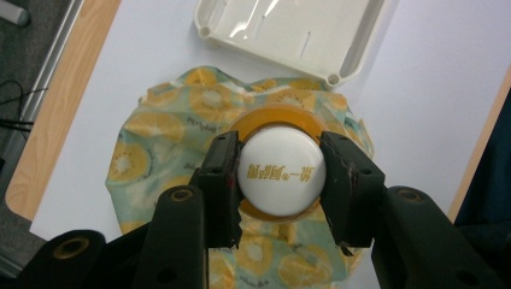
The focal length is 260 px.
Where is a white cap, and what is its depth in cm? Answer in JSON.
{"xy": [281, 169], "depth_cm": 9.3}
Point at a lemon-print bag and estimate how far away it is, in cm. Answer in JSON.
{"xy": [286, 255], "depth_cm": 24.6}
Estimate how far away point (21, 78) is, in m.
1.106
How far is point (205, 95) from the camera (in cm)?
25.6
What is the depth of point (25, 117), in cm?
109.6
